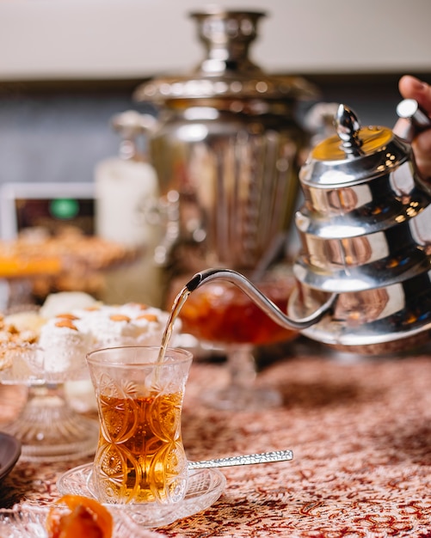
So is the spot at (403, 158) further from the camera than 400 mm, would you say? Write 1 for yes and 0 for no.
1

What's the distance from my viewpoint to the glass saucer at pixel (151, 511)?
Estimated at 780 mm.

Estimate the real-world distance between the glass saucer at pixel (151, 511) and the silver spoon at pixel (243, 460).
Around 79 mm.

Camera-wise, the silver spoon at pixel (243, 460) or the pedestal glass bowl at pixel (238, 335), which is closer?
The silver spoon is closer to the camera.

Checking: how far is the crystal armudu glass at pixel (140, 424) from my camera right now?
Depth: 795 mm.

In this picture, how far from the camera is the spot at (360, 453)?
Its depth is about 955 mm.

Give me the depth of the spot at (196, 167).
Roughly 1266 mm.

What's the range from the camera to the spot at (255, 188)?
1268 mm, roughly.

